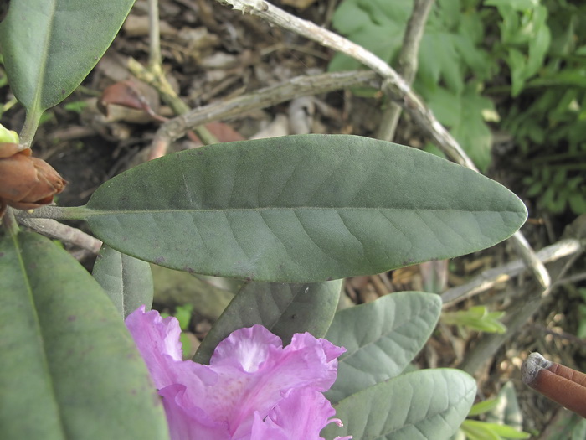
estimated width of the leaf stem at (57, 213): 0.3 cm
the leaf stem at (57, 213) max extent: 1.9 cm
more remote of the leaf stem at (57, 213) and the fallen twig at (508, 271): The fallen twig
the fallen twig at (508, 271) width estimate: 0.7 cm
